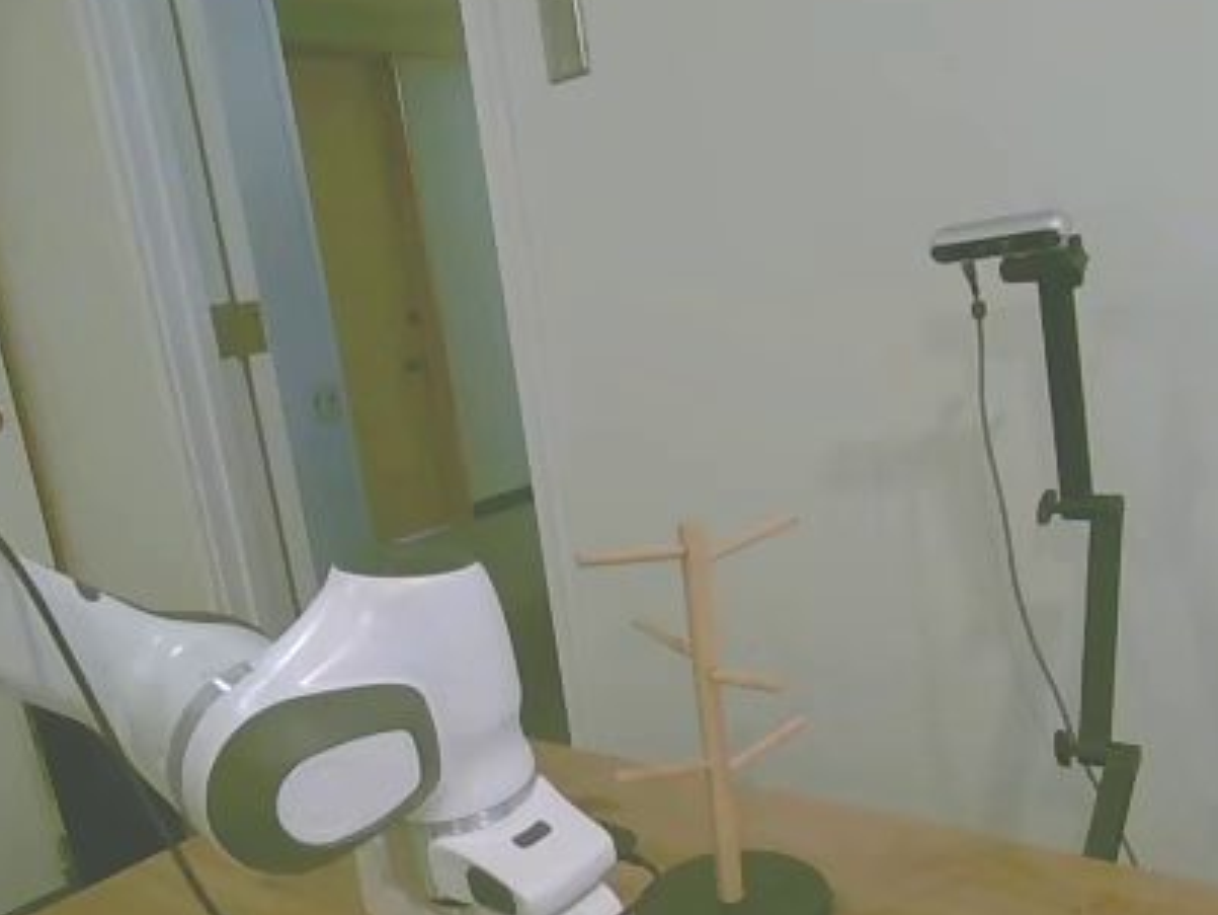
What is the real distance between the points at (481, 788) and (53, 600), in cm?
22.1
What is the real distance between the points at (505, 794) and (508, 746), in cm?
2.4
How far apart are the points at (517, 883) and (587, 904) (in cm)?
4.1
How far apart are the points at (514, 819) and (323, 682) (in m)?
0.131
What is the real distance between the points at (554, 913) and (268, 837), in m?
0.144
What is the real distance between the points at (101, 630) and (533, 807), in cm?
23.0
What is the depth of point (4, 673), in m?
0.552
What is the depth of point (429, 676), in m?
0.569
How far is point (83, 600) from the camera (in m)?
0.574
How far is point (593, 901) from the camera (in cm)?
60.2
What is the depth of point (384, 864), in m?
0.693
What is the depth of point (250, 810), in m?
0.518
